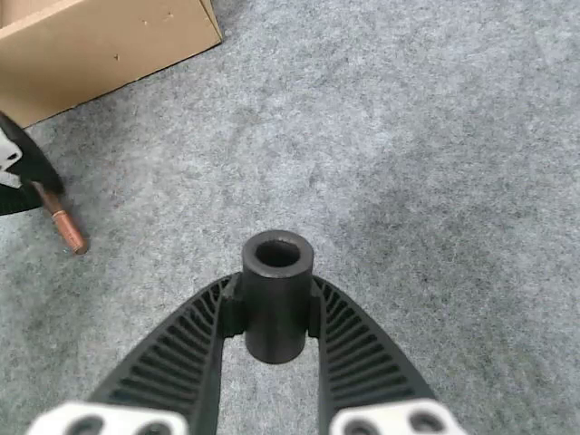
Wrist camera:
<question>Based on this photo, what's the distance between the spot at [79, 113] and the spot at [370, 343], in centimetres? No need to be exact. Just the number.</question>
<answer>27</answer>
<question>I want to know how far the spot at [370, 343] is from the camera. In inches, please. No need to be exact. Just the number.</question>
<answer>4</answer>
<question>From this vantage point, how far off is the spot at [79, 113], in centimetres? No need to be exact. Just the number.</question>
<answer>29</answer>
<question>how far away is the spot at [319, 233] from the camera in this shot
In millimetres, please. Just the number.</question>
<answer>223</answer>
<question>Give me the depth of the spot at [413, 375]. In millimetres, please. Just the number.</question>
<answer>87</answer>
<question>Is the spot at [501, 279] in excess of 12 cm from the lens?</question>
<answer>yes</answer>
